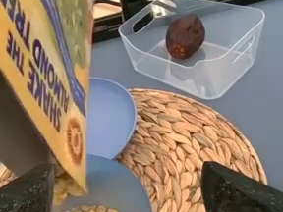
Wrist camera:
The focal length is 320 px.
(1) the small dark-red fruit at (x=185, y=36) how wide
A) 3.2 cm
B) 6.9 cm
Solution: B)
